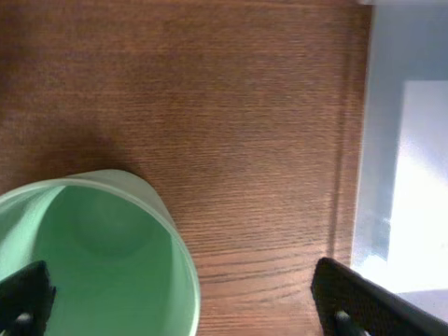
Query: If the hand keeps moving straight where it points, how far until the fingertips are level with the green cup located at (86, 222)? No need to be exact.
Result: 7 centimeters
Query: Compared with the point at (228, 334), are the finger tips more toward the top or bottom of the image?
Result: top
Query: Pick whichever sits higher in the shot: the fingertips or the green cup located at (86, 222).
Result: the green cup located at (86, 222)
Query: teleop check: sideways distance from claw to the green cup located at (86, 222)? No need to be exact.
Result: 5 centimeters left
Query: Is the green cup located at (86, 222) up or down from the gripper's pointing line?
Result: down
